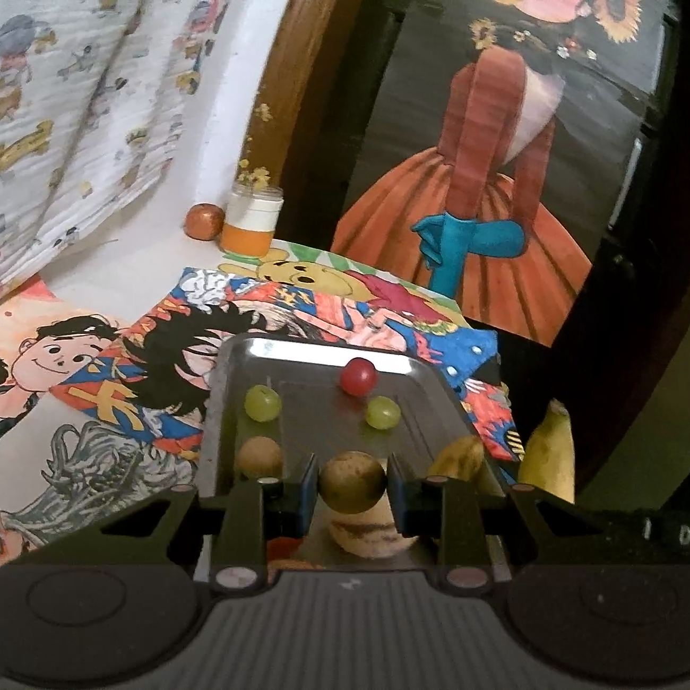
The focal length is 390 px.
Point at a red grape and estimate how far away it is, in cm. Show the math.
Position in the image: (358, 376)
Opposite edges: (344, 392), (372, 364)
Size in the image = √((372 - 344)² + (392 - 364)²) = 40 px
Real size ≈ 3.2 cm
Distance = focal length × real size / size in the image = 390 × 3.2 / 40 = 31.2 cm
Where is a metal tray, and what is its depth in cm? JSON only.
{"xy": [327, 351], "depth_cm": 35.7}
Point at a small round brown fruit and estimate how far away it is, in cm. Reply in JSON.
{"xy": [351, 481], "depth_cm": 13.1}
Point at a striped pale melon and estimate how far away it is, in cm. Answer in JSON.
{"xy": [372, 534], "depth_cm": 17.5}
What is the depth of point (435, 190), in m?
0.766
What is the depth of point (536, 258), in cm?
80.7
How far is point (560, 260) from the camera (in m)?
0.799
